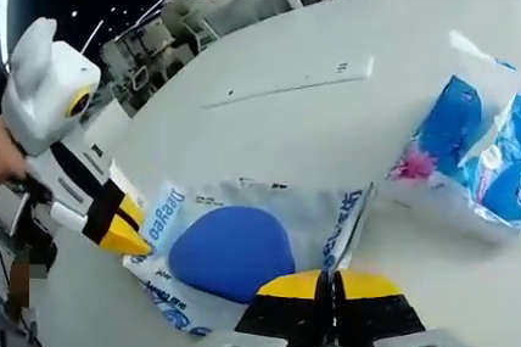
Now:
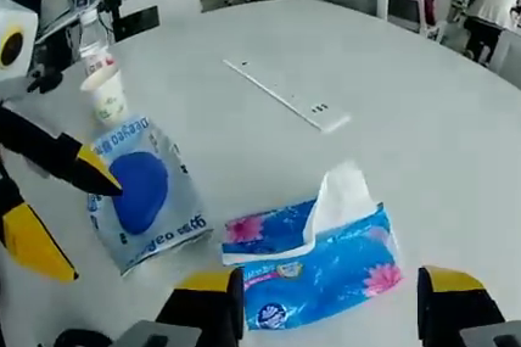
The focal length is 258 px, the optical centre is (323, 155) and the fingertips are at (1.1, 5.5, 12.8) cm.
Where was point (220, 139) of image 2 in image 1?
[281, 144]
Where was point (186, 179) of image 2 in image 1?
[292, 191]
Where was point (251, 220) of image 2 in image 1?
[410, 157]
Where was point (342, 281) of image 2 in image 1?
out of view
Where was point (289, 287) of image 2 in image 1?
[507, 171]
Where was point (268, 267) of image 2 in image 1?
[477, 169]
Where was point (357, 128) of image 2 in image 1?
[385, 60]
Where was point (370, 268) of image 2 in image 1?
out of view
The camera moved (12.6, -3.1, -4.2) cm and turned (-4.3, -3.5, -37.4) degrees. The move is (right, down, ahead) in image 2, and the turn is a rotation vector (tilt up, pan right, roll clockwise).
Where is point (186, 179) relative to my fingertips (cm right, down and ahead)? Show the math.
Same point in image 1: (292, 191)
Lens distortion: too large to triangulate
Estimated depth ≈ 24.5 cm
Right of the camera ≈ -14.5 cm
Down from the camera ≈ 2.6 cm
Offset = (right, down, depth) - fingertips = (-14.5, 2.6, 24.5) - (1.1, 5.5, 12.8) = (-15.6, -2.9, 11.7) cm
Would the fingertips close on that exact spot? no
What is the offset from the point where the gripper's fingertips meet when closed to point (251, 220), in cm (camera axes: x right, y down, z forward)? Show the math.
Same point in image 1: (410, 157)
Lens distortion: small
With the camera's turn undone = (410, 157) rotated by (4.3, 3.5, 37.4) degrees = (413, 197)
Parallax in x = 413 - 251 = 162 px
Pixels from centre = 413 - 323 = 90 px
Depth = (focal length · move right - pixels from centre · move ahead) / parallax = (258 · 12.6 - 90 · (-4.2)) / 162 = (3250.8 - (-378)) / 162 = 3628.8 / 162 = 22.4 cm
Right of the camera ≈ -6.6 cm
Down from the camera ≈ 6.0 cm
Offset = (right, down, depth) - fingertips = (-6.6, 6.0, 22.4) - (1.1, 5.5, 12.8) = (-7.7, 0.5, 9.6) cm
Would the fingertips close on that exact spot? no
